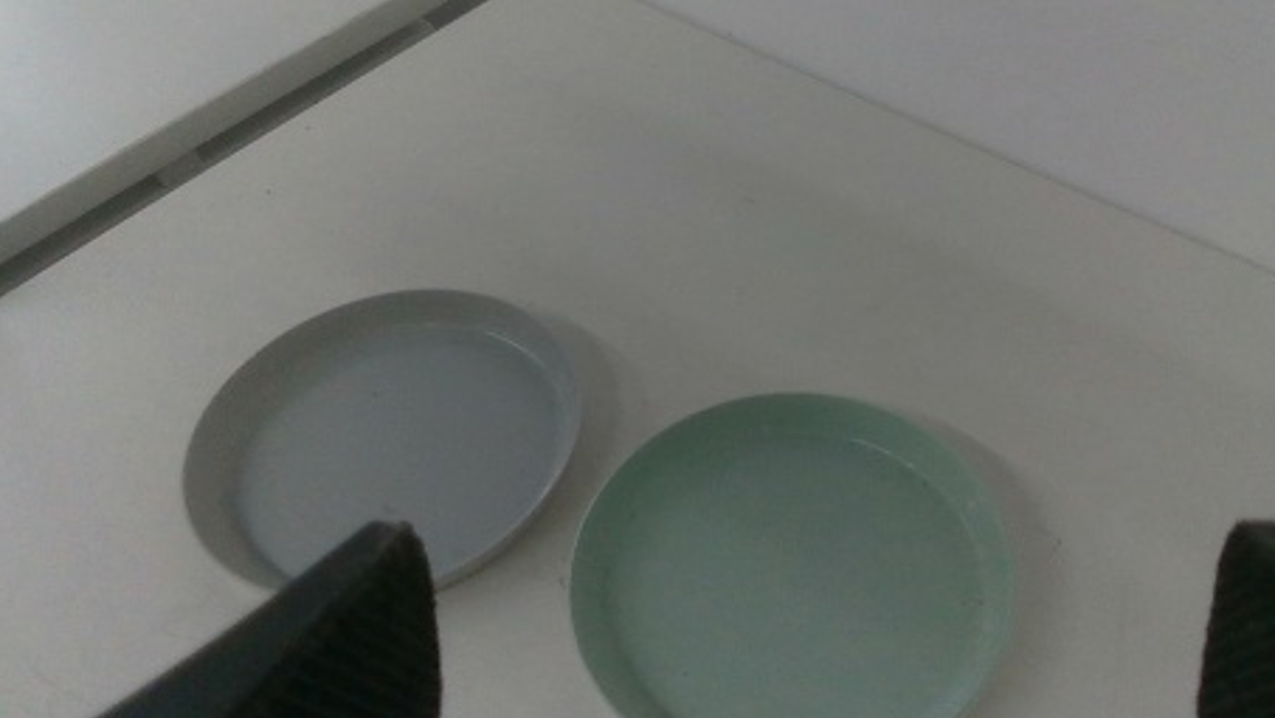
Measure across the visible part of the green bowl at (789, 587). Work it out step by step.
Physical size ≈ 18.5 cm
Edge pixels: (569, 591), (1014, 591)
Apparent size = 1014 - 569 = 445 px
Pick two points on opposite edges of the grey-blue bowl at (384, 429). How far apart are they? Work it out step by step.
Physical size ≈ 18.4 cm
Edge pixels: (189, 439), (578, 439)
Apparent size = 578 - 189 = 389 px
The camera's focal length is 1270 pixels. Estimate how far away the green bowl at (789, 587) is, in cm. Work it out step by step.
Depth = focal length · physical size / apparent size = 1270 · 18.5 / 445 = 52.8 cm
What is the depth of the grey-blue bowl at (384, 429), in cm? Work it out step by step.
Depth = focal length · physical size / apparent size = 1270 · 18.4 / 389 = 60.1 cm
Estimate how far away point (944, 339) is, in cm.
64.3
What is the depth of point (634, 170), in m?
0.748
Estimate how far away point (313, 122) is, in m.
0.799
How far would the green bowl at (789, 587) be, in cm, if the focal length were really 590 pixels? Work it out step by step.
Depth = focal length · physical size / apparent size = 590 · 18.5 / 445 = 24.5 cm
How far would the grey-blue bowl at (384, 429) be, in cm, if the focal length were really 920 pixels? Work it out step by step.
Depth = focal length · physical size / apparent size = 920 · 18.4 / 389 = 43.5 cm
